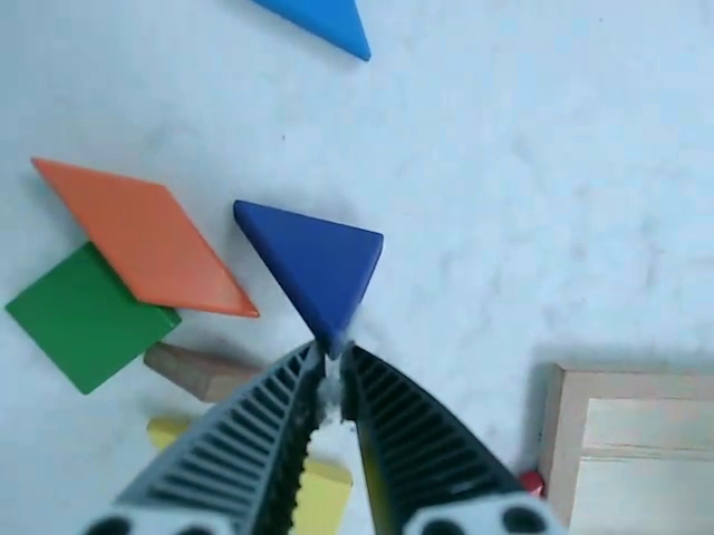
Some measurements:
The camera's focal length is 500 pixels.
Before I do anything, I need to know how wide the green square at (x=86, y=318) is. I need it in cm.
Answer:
3.4 centimetres
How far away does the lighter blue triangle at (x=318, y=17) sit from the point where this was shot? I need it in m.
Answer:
0.140 metres
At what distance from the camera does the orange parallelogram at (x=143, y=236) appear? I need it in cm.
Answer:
14.1 centimetres
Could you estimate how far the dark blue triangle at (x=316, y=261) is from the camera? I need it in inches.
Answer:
5.5 inches
